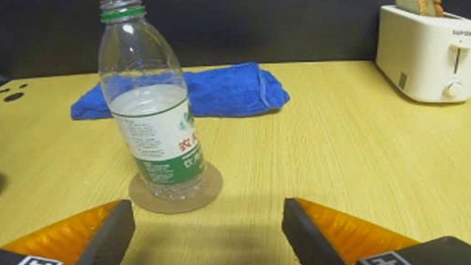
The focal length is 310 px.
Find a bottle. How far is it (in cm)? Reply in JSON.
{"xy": [143, 85], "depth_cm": 21.3}
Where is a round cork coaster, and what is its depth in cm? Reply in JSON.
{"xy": [147, 201], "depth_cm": 30.5}
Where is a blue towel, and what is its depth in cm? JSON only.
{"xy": [237, 90], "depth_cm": 50.7}
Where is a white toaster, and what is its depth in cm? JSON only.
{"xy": [427, 46], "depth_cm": 37.4}
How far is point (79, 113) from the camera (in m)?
0.510
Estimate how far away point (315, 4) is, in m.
0.560
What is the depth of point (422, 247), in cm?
7.6
